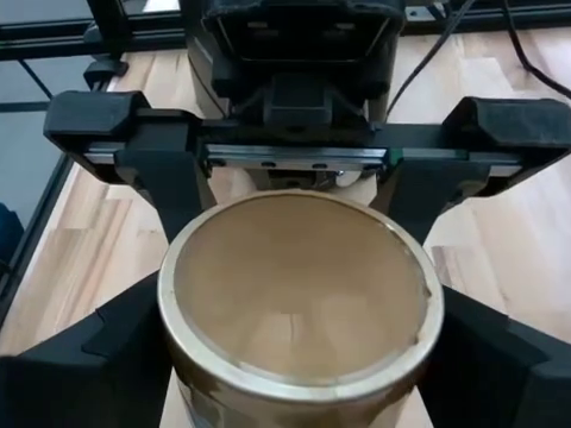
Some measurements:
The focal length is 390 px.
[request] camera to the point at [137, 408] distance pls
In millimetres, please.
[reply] 69 mm
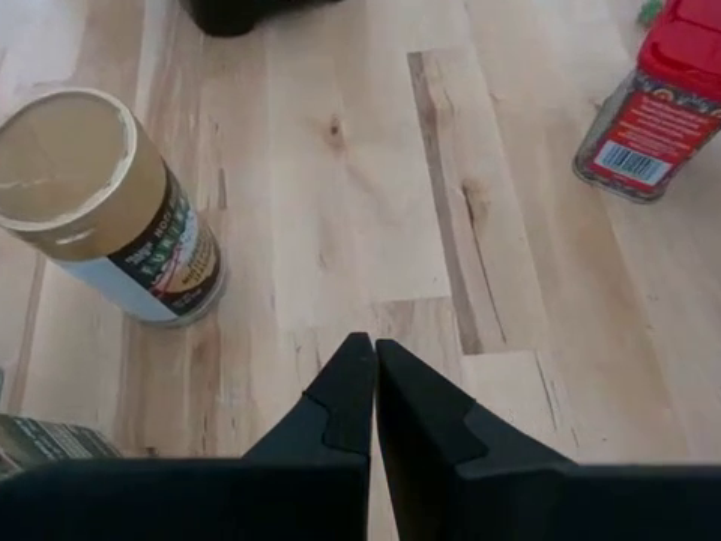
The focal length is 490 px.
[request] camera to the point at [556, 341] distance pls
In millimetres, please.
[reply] 238 mm
